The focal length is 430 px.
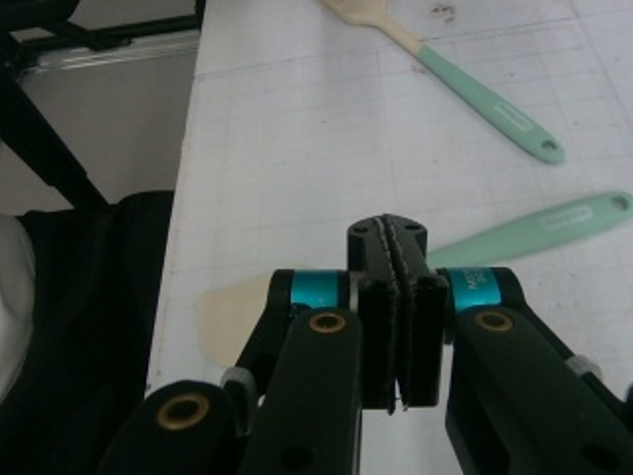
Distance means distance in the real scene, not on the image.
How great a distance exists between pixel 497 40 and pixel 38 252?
0.405m

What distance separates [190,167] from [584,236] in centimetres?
20.9

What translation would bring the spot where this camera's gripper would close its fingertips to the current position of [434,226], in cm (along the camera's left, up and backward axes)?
(-4.3, 1.2, -9.6)

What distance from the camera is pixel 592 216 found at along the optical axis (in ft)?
0.628

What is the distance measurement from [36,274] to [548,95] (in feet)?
1.327

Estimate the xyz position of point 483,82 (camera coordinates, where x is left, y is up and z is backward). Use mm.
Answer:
(-97, 90, -244)

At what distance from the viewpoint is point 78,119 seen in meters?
1.231

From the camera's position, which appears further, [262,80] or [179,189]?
[262,80]

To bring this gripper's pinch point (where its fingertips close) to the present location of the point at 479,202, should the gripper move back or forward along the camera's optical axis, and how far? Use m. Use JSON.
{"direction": "forward", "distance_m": 0.097}

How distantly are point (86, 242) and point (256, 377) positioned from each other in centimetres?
38.9

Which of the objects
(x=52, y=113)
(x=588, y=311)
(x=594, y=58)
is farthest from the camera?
(x=52, y=113)

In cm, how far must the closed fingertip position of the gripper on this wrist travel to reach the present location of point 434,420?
9.4

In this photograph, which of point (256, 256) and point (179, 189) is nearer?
point (256, 256)

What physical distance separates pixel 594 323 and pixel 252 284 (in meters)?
0.153

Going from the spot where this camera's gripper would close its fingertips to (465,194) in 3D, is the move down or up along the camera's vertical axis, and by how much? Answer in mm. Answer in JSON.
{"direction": "up", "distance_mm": 28}

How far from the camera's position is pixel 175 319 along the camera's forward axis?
0.210 m

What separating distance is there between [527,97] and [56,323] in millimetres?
361

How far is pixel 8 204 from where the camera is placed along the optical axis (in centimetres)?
114.4

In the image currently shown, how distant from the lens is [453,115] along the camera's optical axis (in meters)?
0.236

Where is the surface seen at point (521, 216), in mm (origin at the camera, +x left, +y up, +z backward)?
(-99, 10, -202)

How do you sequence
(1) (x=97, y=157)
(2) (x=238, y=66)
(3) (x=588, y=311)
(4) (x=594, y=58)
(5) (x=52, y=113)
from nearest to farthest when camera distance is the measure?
(3) (x=588, y=311) < (4) (x=594, y=58) < (2) (x=238, y=66) < (1) (x=97, y=157) < (5) (x=52, y=113)

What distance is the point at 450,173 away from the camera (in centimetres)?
22.0

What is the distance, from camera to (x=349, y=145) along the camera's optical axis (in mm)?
240

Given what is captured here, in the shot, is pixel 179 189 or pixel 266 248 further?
pixel 179 189

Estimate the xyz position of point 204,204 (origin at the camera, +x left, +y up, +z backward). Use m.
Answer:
(0.061, 0.018, -0.238)

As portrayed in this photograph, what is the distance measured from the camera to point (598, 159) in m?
0.208

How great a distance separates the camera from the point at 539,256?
0.191 metres
